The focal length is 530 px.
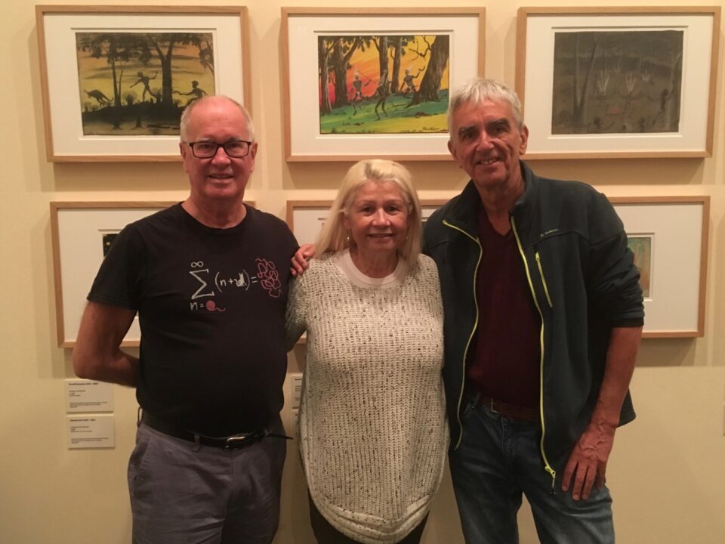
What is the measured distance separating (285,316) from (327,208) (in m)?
0.42

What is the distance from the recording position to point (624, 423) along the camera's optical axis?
4.09 ft

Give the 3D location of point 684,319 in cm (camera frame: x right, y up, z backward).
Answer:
(100, -15, -164)

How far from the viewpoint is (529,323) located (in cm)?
120

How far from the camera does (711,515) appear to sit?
1.73 metres

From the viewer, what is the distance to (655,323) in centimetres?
164

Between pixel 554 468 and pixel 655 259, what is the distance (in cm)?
79

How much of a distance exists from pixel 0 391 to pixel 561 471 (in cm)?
162

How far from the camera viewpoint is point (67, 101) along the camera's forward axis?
150 cm

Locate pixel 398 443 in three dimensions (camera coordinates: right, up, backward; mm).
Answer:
(81, -386, -1186)

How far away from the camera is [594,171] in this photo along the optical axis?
63.4 inches

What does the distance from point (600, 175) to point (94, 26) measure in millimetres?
1541

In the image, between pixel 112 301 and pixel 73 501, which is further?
pixel 73 501

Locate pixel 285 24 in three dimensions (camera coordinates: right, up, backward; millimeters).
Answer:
(-220, 703, -1495)

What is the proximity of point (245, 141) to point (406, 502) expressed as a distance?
897mm

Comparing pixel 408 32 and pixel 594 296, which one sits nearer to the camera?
pixel 594 296

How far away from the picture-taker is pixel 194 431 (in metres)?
1.17

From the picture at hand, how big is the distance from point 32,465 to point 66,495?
5.5 inches

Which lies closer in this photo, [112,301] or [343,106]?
[112,301]

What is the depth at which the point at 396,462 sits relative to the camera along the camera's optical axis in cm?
118

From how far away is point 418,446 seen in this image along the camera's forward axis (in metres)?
1.24
